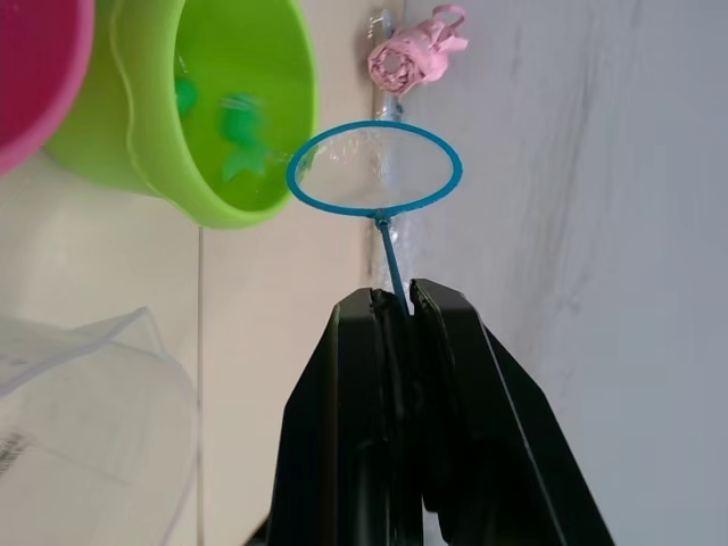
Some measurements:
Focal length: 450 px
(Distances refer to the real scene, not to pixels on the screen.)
how far point (x=433, y=168) from point (x=54, y=255)
Roughly is fine. Don't use digits.
Twenty centimetres.

Could you estimate how far point (x=526, y=295) is from the camera? Roughly is fine. Don't use digits.
Sixty-seven centimetres.

Quick one: how much further out is point (x=54, y=255) than point (x=433, y=168)? Roughly is fine. Don't use digits.
Three centimetres.

Estimate how far point (x=382, y=182) lies from point (x=345, y=41) in the physical scene. Roughly is fine. Don't use digits.
Thirty-six centimetres.

If I'm looking through this camera, how far away is point (x=345, y=41)? Roughly is fine. Don't use digits.
Forty-nine centimetres.

